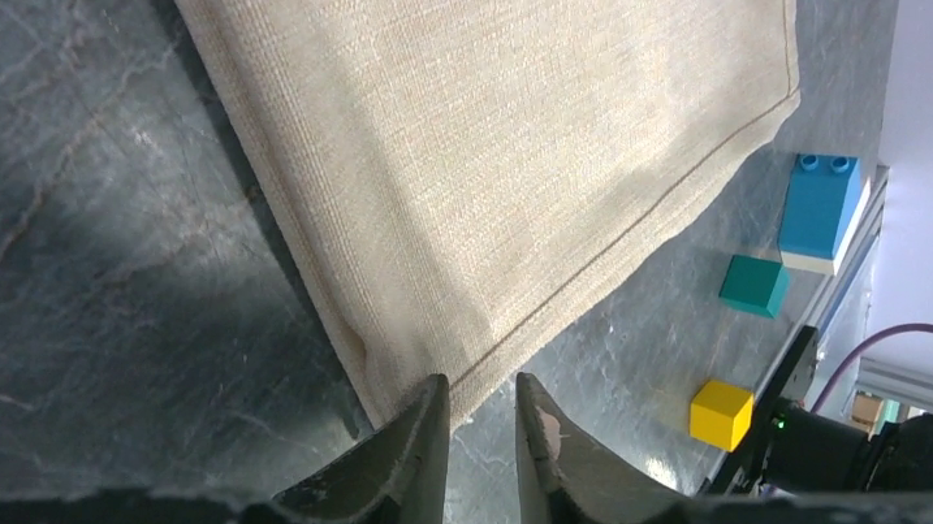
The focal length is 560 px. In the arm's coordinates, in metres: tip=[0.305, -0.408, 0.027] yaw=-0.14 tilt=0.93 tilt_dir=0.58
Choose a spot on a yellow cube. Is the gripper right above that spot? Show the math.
Yellow cube: at (724, 402)
Spot straight below the gripper: (456, 373)
Offset right in the image: about 0.193 m
Offset up in the image: about -0.080 m
Image right, in the arm's axes = (cos(yaw), sin(yaw)) = (cos(-0.14), sin(-0.14)) = (0.990, -0.140)
Image up, in the arm's axes = (-sin(yaw), cos(yaw)) = (0.140, 0.990)
Move = offset right * image right + offset up * image up = 0.193 * (0.990, -0.140) + (-0.080) * (0.140, 0.990) = (0.180, -0.106) m
Goal = tip + move = (0.305, -0.408) + (0.180, -0.106) = (0.485, -0.514) m
Distance to move = sqrt(0.180^2 + (-0.106)^2) = 0.209 m
Lined up (within 0.02 m)? 0.209 >= 0.02, so no
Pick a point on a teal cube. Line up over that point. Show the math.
Teal cube: at (755, 285)
Spot straight below the gripper: (456, 373)
Offset right in the image: about 0.204 m
Offset up in the image: about -0.015 m (measured parallel to the ground, though from here the point appears above the landing spot)
Image right, in the arm's axes = (cos(yaw), sin(yaw)) = (cos(-0.14), sin(-0.14)) = (0.990, -0.140)
Image up, in the arm's axes = (-sin(yaw), cos(yaw)) = (0.140, 0.990)
Move = offset right * image right + offset up * image up = 0.204 * (0.990, -0.140) + (-0.015) * (0.140, 0.990) = (0.200, -0.043) m
Goal = tip + move = (0.305, -0.408) + (0.200, -0.043) = (0.505, -0.451) m
Distance to move = sqrt(0.200^2 + (-0.043)^2) = 0.205 m
Lined up to begin with (within 0.02 m)? 0.205 >= 0.02, so no
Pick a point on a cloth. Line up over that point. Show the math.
Cloth: at (495, 142)
Spot straight below the gripper: (456, 373)
Offset right in the image: about 0.017 m
Offset up in the image: about 0.061 m
Image right, in the arm's axes = (cos(yaw), sin(yaw)) = (cos(-0.14), sin(-0.14)) = (0.990, -0.140)
Image up, in the arm's axes = (-sin(yaw), cos(yaw)) = (0.140, 0.990)
Move = offset right * image right + offset up * image up = 0.017 * (0.990, -0.140) + 0.061 * (0.140, 0.990) = (0.025, 0.058) m
Goal = tip + move = (0.305, -0.408) + (0.025, 0.058) = (0.330, -0.350) m
Distance to move = sqrt(0.025^2 + 0.058^2) = 0.063 m
Lined up to begin with (within 0.02 m)? 0.063 >= 0.02, so no
